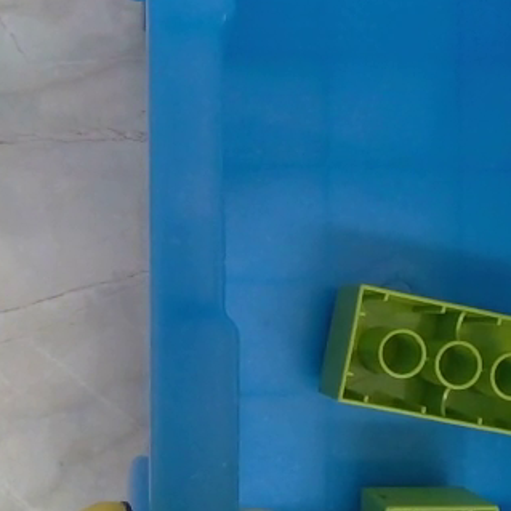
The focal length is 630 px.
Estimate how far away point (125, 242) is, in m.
0.186
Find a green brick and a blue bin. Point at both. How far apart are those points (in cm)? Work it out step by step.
Green brick: pixel (415, 356), depth ~ 16.9 cm
Blue bin: pixel (450, 112), depth ~ 18.8 cm
Difference across the image ~ 7.4 cm
Depth difference = 18.8 - 16.9 = 1.9 cm
Total distance = sqrt(difference across the image**2 + depth difference**2) = sqrt(7.4**2 + 1.9**2) = 7.6 cm
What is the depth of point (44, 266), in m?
0.184
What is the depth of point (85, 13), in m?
0.185
